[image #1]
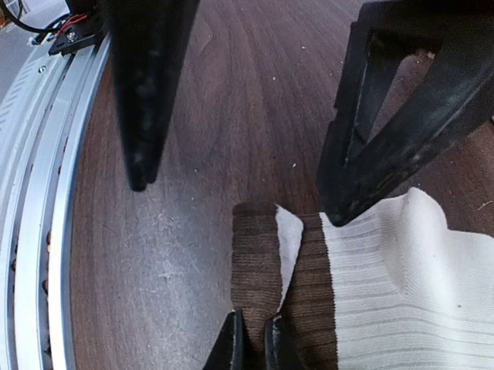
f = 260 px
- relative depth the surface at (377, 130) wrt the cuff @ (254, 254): 3.6 centimetres.
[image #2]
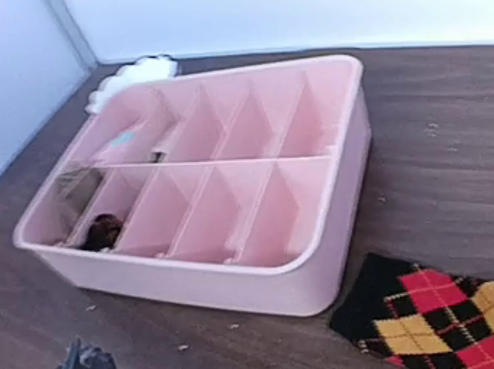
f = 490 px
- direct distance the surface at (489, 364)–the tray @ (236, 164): 25.6 centimetres.
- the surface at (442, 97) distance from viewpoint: 47.7 centimetres.
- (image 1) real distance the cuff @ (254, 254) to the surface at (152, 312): 5.3 centimetres.
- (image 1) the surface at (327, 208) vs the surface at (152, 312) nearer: The surface at (327, 208).
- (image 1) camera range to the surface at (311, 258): 10.9 centimetres.
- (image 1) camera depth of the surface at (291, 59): 17.6 centimetres.
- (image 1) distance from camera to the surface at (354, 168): 6.8 centimetres.
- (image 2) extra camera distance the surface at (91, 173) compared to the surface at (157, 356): 9.5 centimetres.
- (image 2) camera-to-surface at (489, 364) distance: 27.6 centimetres.
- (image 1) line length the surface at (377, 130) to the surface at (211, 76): 11.5 centimetres.
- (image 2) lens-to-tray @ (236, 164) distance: 42.1 centimetres.
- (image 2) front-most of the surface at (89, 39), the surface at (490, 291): The surface at (490, 291).
